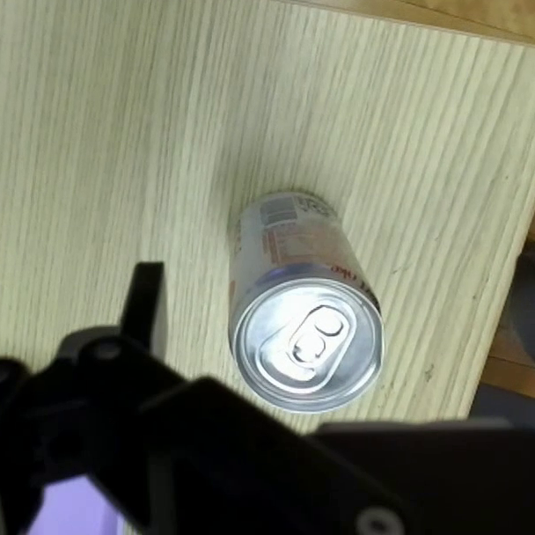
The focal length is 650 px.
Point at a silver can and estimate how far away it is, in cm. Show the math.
Position in the image: (304, 309)
Edges: (230, 302), (377, 302)
Size in the image = 377 - 230 = 147 px
True size ≈ 5.3 cm
Distance from the camera = focal length * true size / size in the image = 650 * 5.3 / 147 = 23.4 cm
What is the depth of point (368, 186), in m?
0.320
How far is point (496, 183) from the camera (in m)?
0.319
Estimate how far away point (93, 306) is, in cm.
33.9
